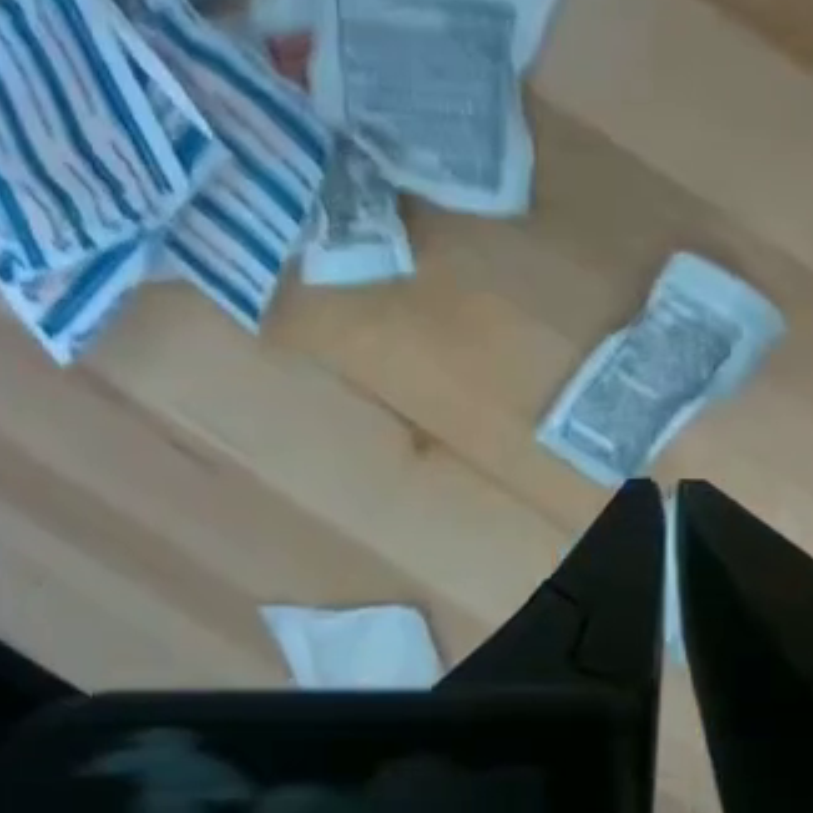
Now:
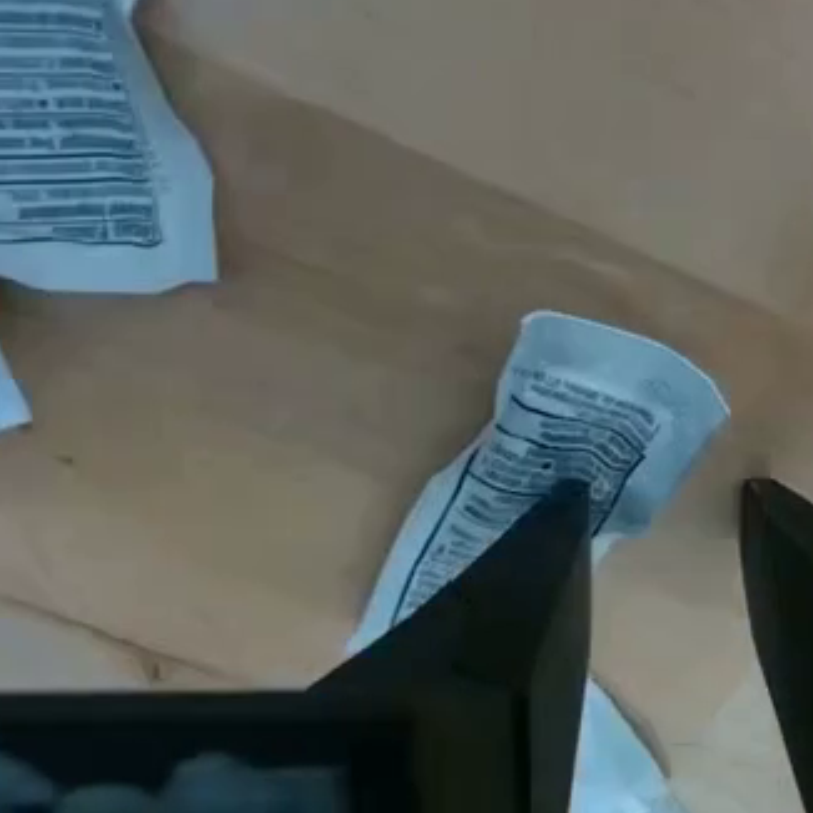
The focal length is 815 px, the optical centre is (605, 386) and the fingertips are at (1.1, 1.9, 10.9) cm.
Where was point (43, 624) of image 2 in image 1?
[368, 405]
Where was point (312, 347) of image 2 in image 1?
[559, 257]
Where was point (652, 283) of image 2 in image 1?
[754, 249]
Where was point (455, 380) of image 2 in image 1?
[628, 286]
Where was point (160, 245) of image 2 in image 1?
[500, 191]
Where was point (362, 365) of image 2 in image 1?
[581, 270]
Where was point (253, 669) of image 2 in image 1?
[476, 451]
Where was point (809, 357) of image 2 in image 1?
out of view
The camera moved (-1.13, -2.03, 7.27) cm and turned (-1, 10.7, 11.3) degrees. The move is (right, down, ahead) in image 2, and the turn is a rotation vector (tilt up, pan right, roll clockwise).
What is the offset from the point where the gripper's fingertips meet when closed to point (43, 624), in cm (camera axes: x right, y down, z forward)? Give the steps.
Match in image 1: (368, 405)
Lens distortion: small
With the camera's turn undone = (368, 405) rotated by (1, -10.7, -11.3) degrees = (200, 457)
Parallax in y = 457 − 624 = -167 px
Pixels from centre = 457 − 386 = 71 px
Depth = (focal length × move down − pixels from centre × move ahead) ÷ parallax = (815 × (-2.03) − 71 × 7.27) ÷ (-167) = (-1654.45 − 516.17) ÷ (-167) = -2170.62 ÷ (-167) = 13.0 cm
Right of the camera ≈ -9.1 cm
Down from the camera ≈ 3.9 cm
Offset = (right, down, depth) − fingertips = (-9.1, 3.9, 13.0) − (1.1, 1.9, 10.9) = (-10.2, 2.0, 2.1) cm
Would the fingertips close on that exact spot? no
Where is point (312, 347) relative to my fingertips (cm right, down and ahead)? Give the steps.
Match in image 1: (559, 257)
Lens distortion: small
With the camera's turn undone = (559, 257) rotated by (1, -10.7, -11.3) degrees = (376, 265)
Parallax in y = 265 − 347 = -82 px
Pixels from centre = 265 − 386 = -121 px
Depth = (focal length × move down − pixels from centre × move ahead) ÷ parallax = (815 × (-2.03) − (-121) × 7.27) ÷ (-82) = (-1654.45 − (-879.67)) ÷ (-82) = -774.78 ÷ (-82) = 9.4 cm
Right of the camera = (x − centre x) × depth ÷ focal length = (312 − 605) × 9.4 ÷ 815 = -3.4 cm
Down from the camera = (y − centre y) × depth ÷ focal length = (347 − 386) × 9.4 ÷ 815 = -0.4 cm
Offset = (right, down, depth) − fingertips = (-3.4, -0.4, 9.4) − (1.1, 1.9, 10.9) = (-4.5, -2.3, -1.5) cm
Would the fingertips close on that exact spot? no
